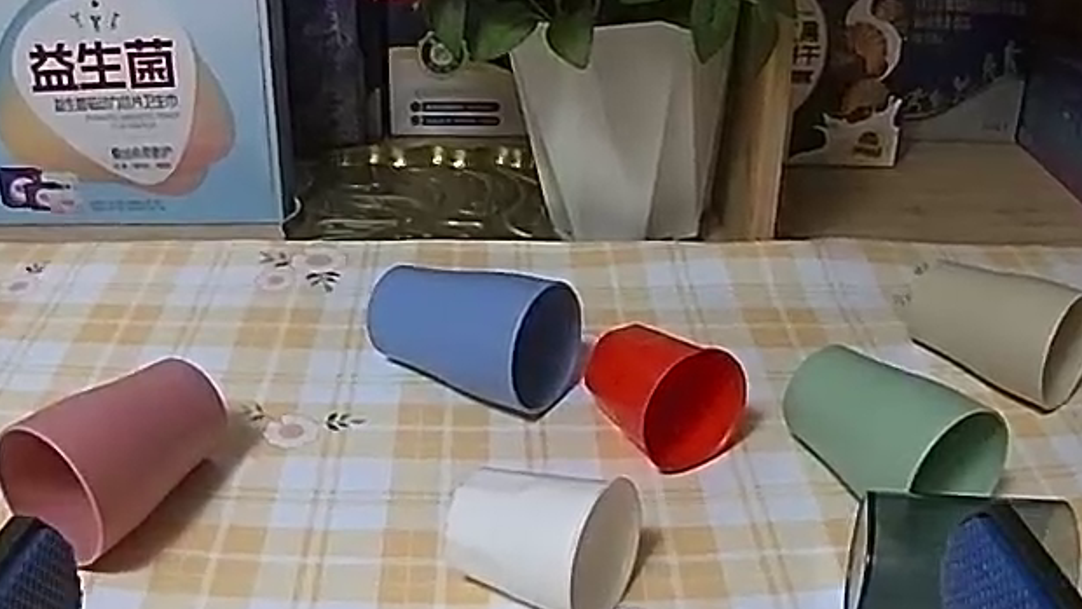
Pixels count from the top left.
Operator: What is the longest measurement of the white cup located at x=555, y=543?
Robot: 0.082 m.
Operator: Estimate the true distance between the white cup located at x=555, y=543 and the pink cup located at x=89, y=465.
Robot: 0.201 m.
